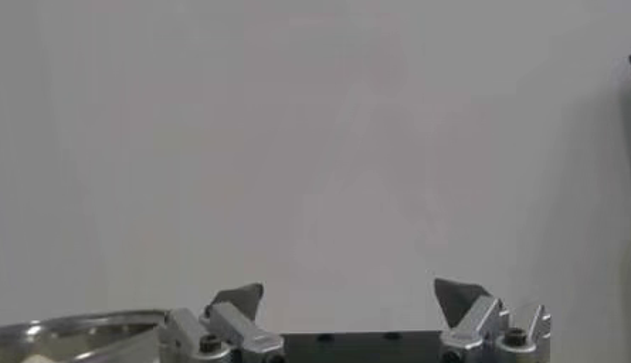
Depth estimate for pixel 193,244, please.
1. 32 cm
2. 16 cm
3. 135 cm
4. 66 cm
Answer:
4
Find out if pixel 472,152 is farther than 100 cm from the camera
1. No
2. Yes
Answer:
1
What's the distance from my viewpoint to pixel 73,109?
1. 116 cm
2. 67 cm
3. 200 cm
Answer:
2
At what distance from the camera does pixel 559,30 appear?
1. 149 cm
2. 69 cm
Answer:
2
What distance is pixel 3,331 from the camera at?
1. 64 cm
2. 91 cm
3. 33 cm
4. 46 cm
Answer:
4
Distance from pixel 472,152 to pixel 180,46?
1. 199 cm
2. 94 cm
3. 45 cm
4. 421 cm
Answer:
3
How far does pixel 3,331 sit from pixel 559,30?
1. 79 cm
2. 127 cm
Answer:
1
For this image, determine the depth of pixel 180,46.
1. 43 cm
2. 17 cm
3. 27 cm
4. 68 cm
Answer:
4
